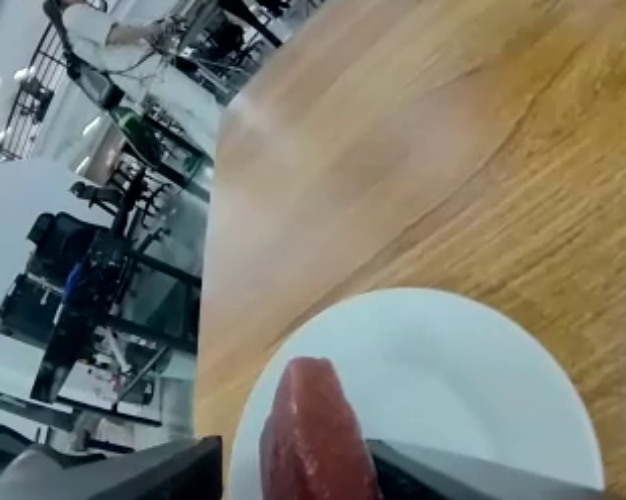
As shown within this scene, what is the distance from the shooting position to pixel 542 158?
127mm

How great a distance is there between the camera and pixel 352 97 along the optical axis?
0.290 m

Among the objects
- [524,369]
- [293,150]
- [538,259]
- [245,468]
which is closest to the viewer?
[524,369]

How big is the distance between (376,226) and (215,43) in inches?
214.14

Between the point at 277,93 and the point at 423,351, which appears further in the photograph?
the point at 277,93

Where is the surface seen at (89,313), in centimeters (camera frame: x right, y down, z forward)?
(-87.5, 22.7, 100.2)

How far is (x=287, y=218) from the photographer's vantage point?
0.256 m

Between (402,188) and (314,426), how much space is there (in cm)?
14.4

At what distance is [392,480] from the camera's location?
70 millimetres

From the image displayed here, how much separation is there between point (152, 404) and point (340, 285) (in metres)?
2.553

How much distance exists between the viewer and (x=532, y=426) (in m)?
0.073

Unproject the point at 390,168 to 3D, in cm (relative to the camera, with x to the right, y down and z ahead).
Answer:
(5.0, -5.3, 19.8)

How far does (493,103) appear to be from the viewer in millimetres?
164

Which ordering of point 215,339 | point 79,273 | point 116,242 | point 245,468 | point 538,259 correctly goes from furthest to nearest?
1. point 116,242
2. point 79,273
3. point 215,339
4. point 245,468
5. point 538,259

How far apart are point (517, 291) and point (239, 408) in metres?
0.171

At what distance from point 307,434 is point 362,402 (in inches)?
1.89

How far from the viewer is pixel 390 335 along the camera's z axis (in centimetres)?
12.4

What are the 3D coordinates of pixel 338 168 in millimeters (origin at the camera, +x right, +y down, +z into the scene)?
(20, -64, 242)

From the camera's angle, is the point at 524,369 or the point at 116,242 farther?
the point at 116,242

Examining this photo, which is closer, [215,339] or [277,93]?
[215,339]

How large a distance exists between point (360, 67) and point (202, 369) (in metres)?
0.342

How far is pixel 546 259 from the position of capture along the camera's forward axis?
0.106 meters

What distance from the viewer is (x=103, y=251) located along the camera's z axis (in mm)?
1252
